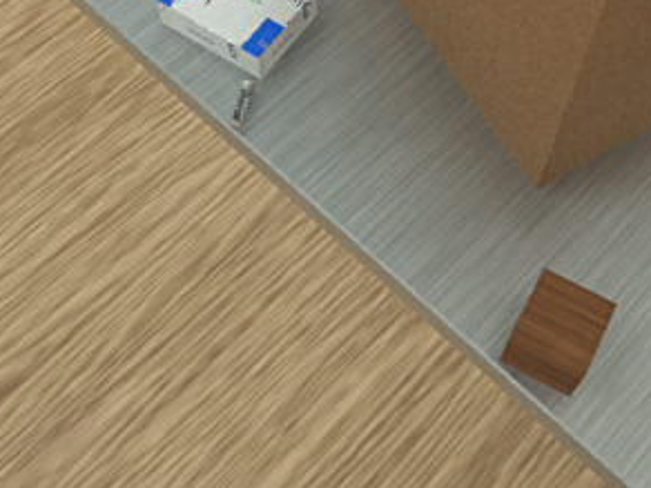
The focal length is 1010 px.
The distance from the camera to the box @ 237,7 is 694 mm.
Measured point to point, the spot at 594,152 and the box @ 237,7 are 265 mm apart.
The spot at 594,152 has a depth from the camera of 664 mm.
